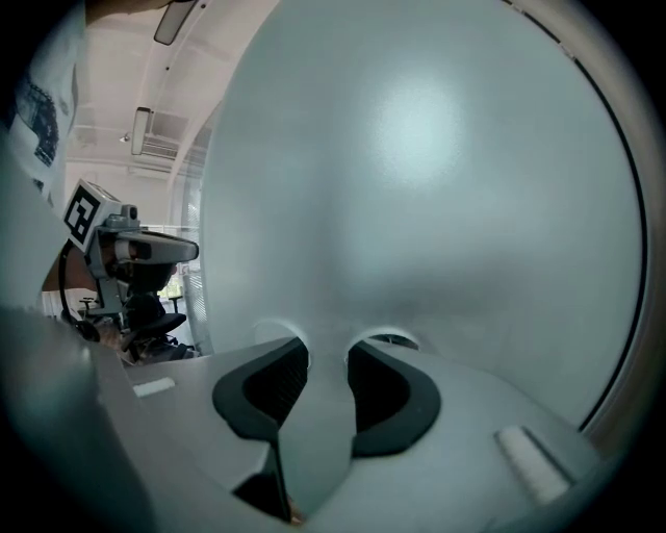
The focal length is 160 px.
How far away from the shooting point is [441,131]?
0.264ft

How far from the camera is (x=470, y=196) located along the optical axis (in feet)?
0.27

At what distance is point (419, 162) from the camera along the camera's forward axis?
0.283ft
